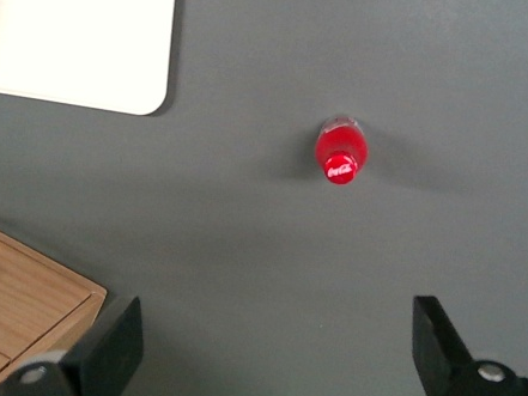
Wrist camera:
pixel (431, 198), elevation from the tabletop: 0.0 centimeters.
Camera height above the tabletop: 55.5 centimeters.
